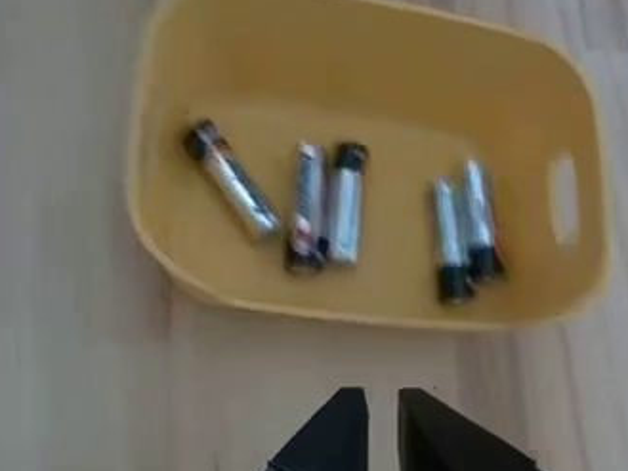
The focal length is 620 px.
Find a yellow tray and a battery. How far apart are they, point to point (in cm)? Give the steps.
Yellow tray: pixel (296, 60), depth ≈ 23.1 cm
Battery: pixel (207, 145), depth ≈ 23.0 cm
Gap in the image plane ≈ 4.6 cm
Depth gap = 23.1 - 23.0 = 0.1 cm
Total distance = √(gap in the image plane² + depth gap²) = √(4.6² + 0.1²) = 4.6 cm
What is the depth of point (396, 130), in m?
0.260
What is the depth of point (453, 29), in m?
0.218
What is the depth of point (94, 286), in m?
0.222
